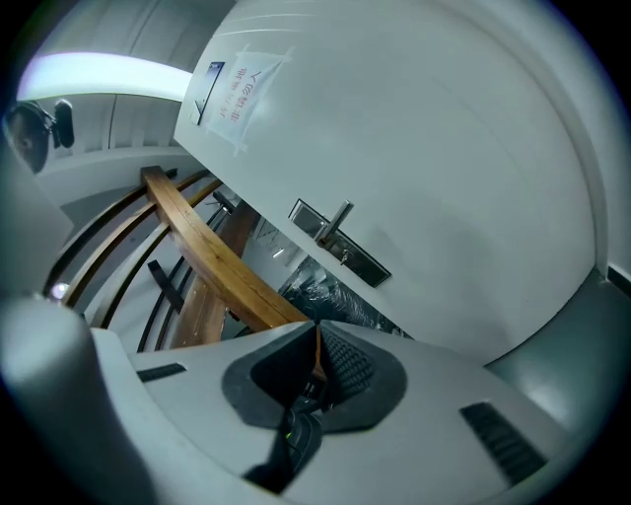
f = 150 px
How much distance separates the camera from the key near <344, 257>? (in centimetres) Roughly 43.5 centimetres from the viewpoint.
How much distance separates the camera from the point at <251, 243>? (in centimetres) Roughly 318.4 centimetres from the viewpoint.
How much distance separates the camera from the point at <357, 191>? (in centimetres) Roughly 35.2 centimetres from the viewpoint.
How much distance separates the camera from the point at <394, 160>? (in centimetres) Roughly 28.8 centimetres from the viewpoint.
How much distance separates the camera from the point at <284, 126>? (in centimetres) Roughly 34.0 centimetres from the viewpoint.
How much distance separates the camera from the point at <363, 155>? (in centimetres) Roughly 30.9 centimetres from the viewpoint.
